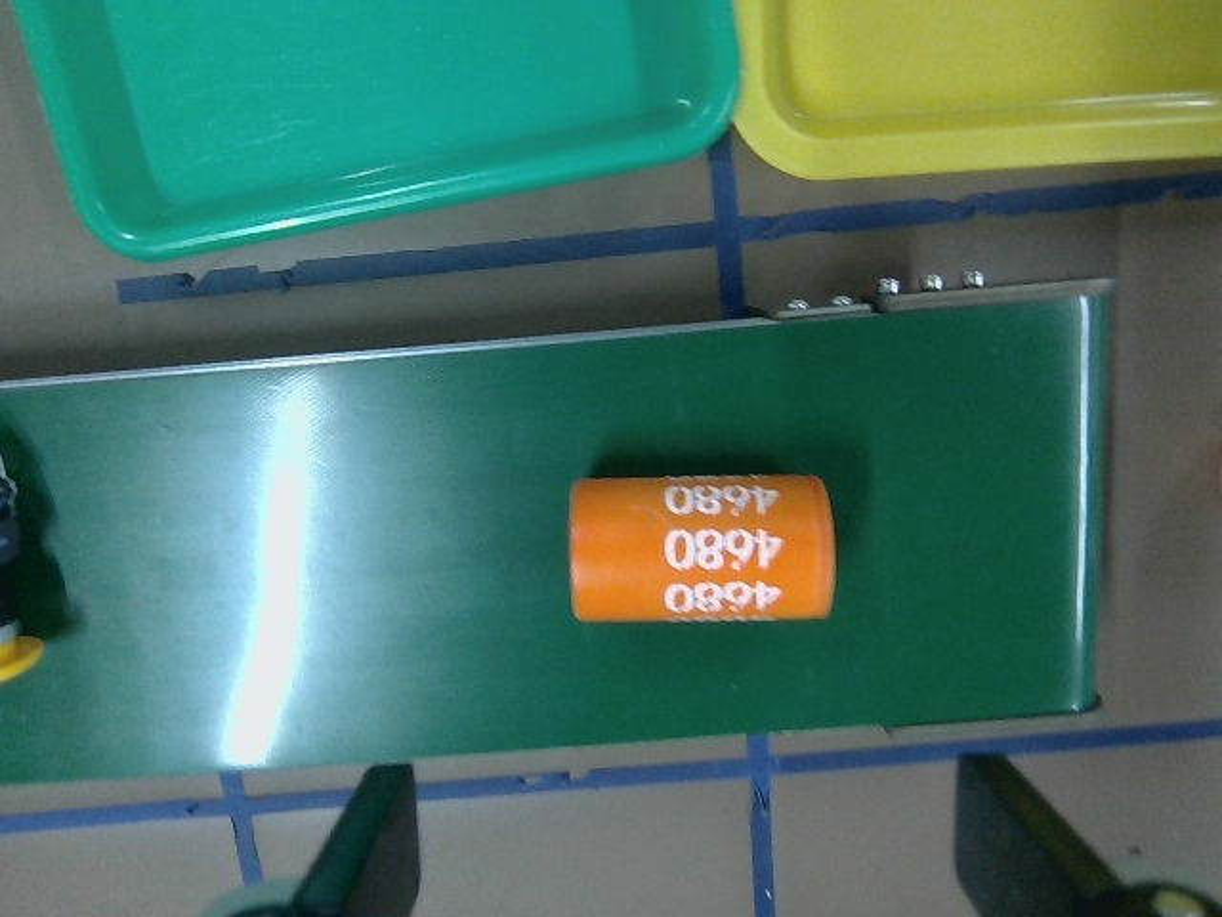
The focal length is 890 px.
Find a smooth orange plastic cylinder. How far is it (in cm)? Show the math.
Location: (663, 549)
Opposite edges: (569, 550), (833, 546)
Span in the image = sqrt((833 - 569)^2 + (550 - 546)^2) = 264 px
Physical span ≈ 8.1 cm
Depth = focal length * physical span / span in the image = 890 * 8.1 / 264 = 27.3 cm
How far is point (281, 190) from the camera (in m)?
0.344
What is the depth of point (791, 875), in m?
0.424
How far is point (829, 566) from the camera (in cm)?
27.5
